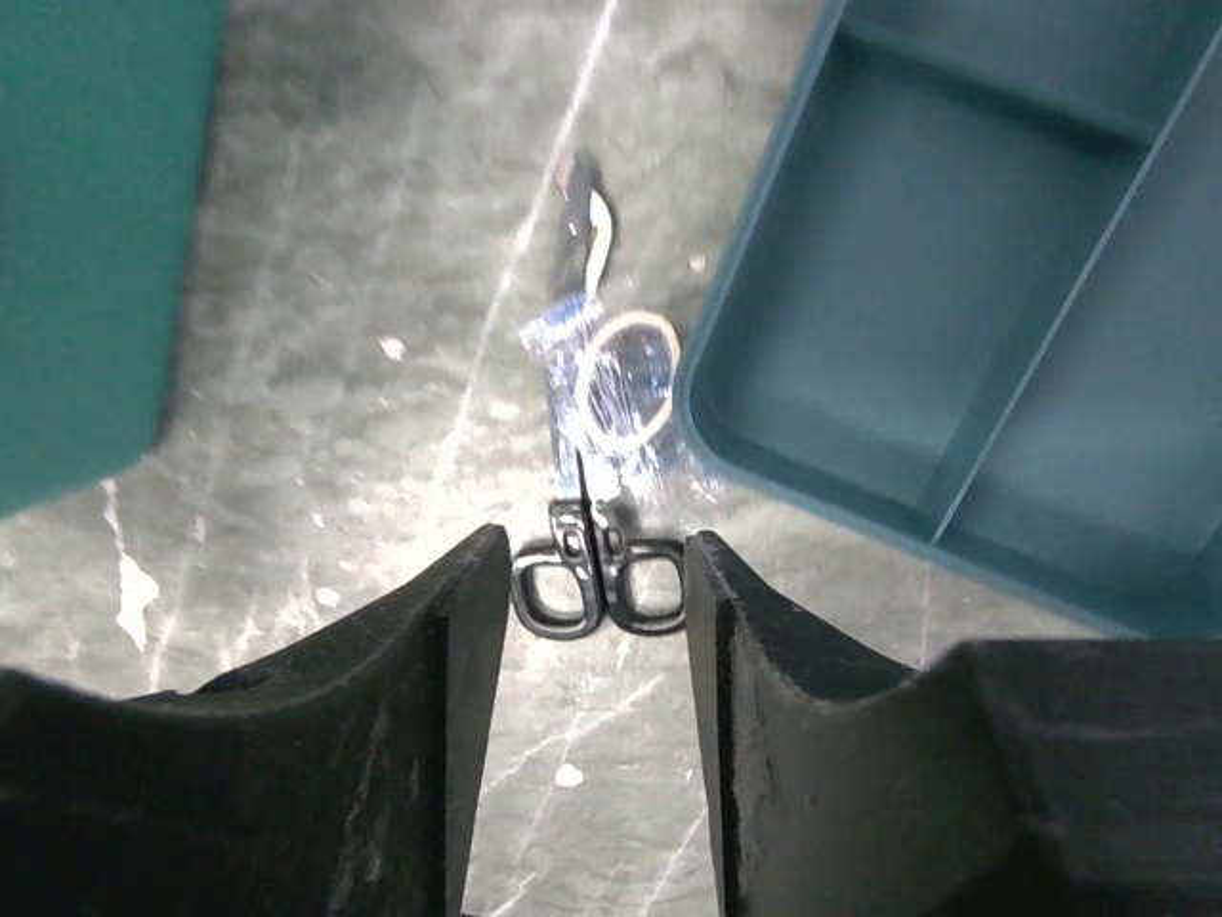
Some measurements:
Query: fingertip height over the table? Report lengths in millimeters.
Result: approximately 80 millimetres
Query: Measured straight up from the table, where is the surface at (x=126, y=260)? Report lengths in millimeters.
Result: approximately 29 millimetres
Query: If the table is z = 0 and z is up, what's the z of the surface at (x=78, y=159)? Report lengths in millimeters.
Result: approximately 49 millimetres
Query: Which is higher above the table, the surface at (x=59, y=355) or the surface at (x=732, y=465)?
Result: the surface at (x=59, y=355)
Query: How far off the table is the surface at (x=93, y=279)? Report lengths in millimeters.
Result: approximately 40 millimetres
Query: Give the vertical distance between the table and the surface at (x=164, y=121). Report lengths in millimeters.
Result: approximately 22 millimetres
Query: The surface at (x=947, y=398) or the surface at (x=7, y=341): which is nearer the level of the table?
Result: the surface at (x=947, y=398)
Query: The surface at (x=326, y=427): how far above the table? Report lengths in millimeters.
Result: approximately 0 millimetres
